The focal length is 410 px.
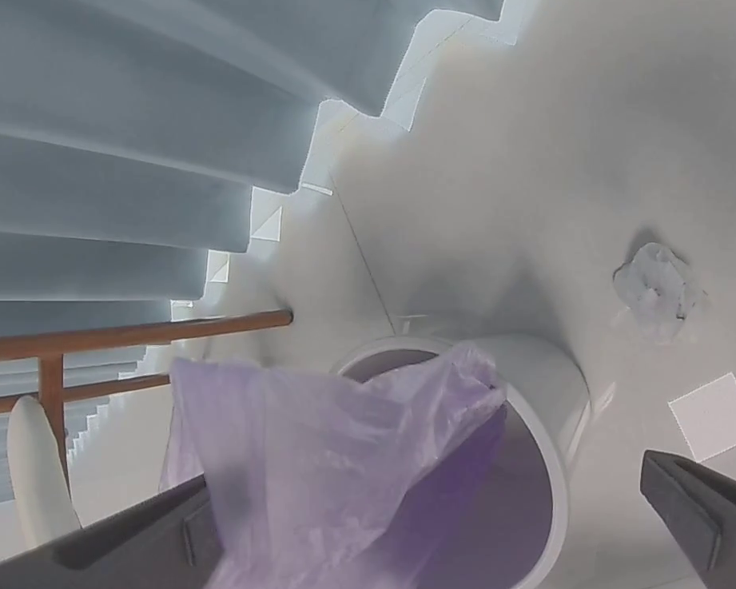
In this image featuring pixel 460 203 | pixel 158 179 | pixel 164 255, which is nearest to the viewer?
pixel 460 203

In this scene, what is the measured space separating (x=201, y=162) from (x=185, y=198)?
0.14 meters

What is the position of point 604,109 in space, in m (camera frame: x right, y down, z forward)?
(0.265, -0.214, 0.396)

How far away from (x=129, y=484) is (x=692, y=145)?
5.591 feet

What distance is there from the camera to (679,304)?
0.30m

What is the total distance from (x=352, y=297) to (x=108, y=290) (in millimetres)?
458

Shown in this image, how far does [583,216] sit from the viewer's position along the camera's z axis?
0.42 m

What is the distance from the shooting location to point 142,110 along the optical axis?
442 mm

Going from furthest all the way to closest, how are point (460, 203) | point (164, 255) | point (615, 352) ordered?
point (164, 255) → point (460, 203) → point (615, 352)

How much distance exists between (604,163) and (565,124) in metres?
0.07

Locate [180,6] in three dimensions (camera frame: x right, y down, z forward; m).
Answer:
(-0.179, -0.248, 0.314)

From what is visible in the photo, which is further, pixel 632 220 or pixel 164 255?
pixel 164 255

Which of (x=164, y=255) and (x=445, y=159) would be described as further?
(x=164, y=255)

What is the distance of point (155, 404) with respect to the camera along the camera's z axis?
1100mm

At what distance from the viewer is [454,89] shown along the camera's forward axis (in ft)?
1.71

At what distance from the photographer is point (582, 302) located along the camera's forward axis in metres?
0.43

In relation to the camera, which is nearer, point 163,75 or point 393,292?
point 163,75

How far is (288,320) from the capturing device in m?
0.72

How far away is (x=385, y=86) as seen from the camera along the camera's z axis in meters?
0.54

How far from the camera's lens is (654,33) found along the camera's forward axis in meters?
0.35

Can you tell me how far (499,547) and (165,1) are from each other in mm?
557

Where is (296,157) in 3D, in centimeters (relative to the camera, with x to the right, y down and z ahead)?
(-11.7, -21.5, 64.5)

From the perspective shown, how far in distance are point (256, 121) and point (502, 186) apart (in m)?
0.35
